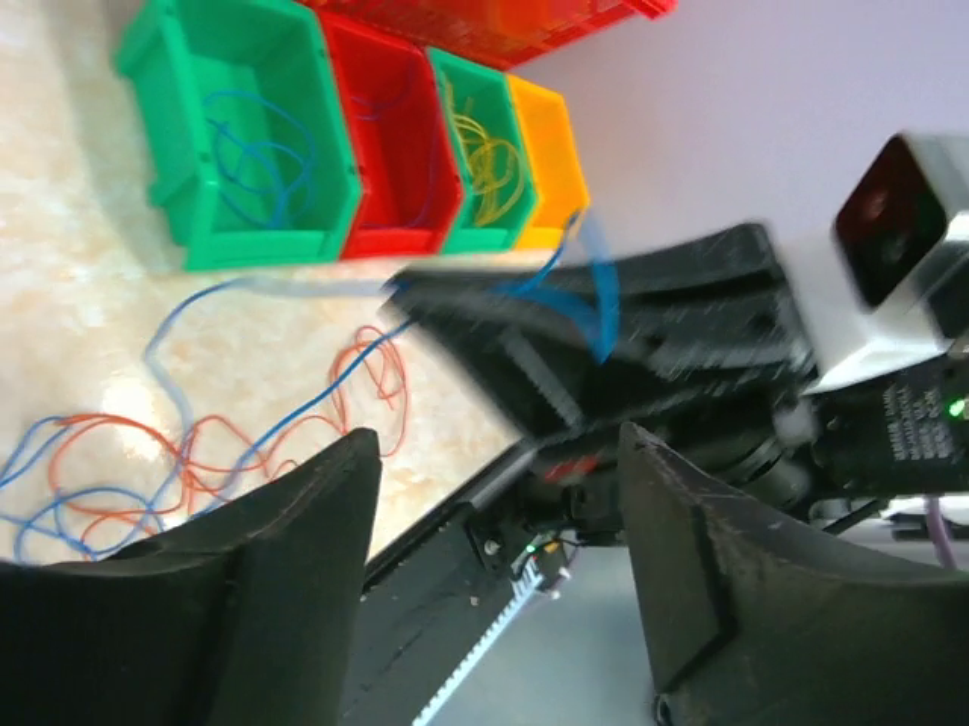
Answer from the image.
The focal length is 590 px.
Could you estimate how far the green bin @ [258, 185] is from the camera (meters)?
around 0.460 m
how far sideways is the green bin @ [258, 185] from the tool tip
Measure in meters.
left: 0.187 m
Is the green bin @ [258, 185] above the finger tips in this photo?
yes
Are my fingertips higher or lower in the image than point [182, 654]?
higher
